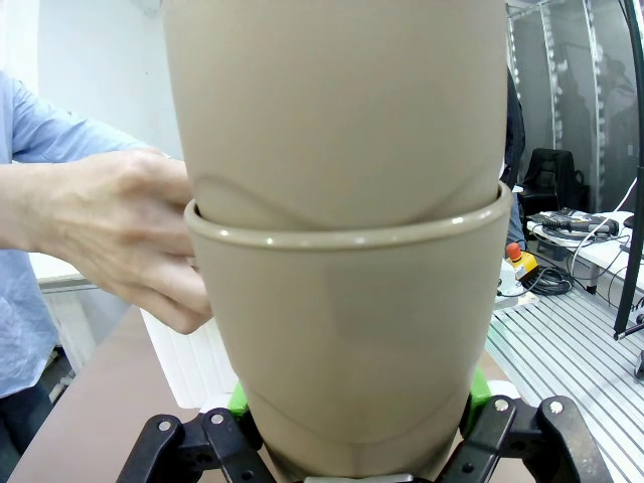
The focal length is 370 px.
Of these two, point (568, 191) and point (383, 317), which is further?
point (568, 191)

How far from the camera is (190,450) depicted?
0.086 meters

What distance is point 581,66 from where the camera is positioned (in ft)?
7.182

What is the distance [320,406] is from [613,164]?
3.144 m

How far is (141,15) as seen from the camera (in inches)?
97.98

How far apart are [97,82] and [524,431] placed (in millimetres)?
2653

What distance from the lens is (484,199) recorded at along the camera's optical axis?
64 mm

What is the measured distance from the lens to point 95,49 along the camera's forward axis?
1.824 m

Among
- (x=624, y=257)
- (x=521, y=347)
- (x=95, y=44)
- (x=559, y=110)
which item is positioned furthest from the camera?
(x=559, y=110)

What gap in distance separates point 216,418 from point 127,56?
3.104 meters

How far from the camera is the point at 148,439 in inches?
3.21

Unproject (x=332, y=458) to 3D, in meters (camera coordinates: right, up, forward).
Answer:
(0.003, -0.056, 0.085)

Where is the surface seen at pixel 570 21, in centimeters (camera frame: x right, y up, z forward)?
(207.7, 189.4, 211.5)

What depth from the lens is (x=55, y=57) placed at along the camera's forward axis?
1.412 metres

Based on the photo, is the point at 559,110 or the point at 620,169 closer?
the point at 620,169

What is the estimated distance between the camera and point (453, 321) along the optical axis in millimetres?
70

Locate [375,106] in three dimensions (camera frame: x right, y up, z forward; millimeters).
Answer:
(8, 21, 51)

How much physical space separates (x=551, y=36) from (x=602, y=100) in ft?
2.557

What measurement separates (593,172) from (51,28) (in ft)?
12.711

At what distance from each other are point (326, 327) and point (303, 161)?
0.030 m

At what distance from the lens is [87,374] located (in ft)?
1.472

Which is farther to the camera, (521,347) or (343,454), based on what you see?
(521,347)

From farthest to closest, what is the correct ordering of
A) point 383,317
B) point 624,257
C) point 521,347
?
point 624,257, point 521,347, point 383,317
